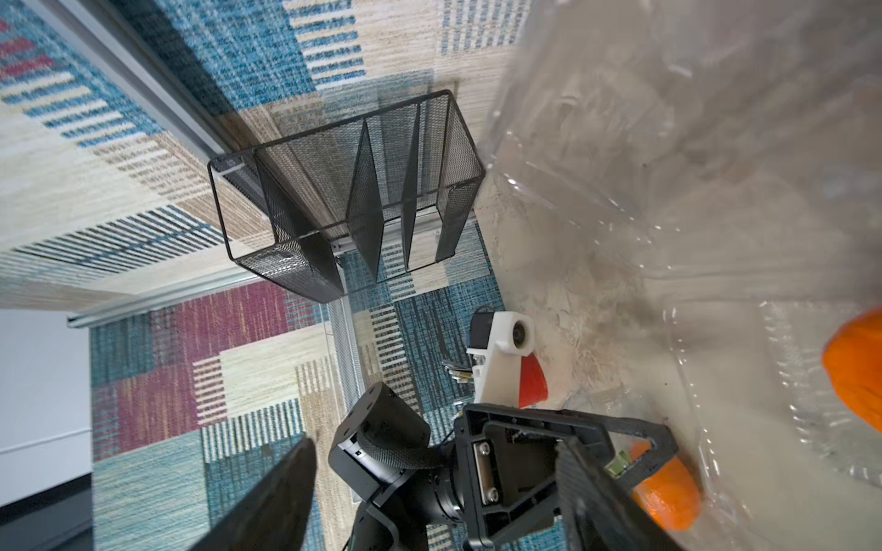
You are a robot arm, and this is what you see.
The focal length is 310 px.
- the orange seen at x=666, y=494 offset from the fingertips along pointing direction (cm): 10.0
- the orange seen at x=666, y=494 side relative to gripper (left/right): right
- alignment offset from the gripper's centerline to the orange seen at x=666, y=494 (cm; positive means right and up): 20.0, -19.4
